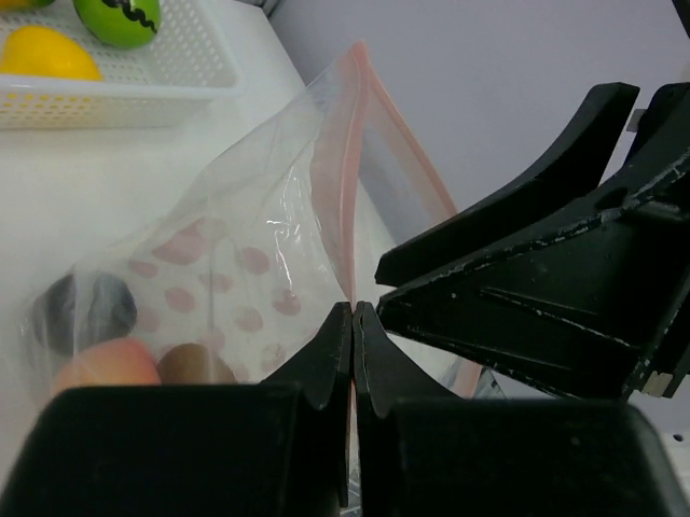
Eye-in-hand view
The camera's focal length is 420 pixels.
In this image, pixel (432, 58) is behind pixel (661, 39) by roughly 160 millimetres.
The camera sees pixel (413, 81) at a depth of 657 millimetres.
Looking at pixel (550, 334) and pixel (47, 183), the camera sits closer to pixel (550, 334).
From the lens, pixel (380, 348) is about 102 millimetres away.
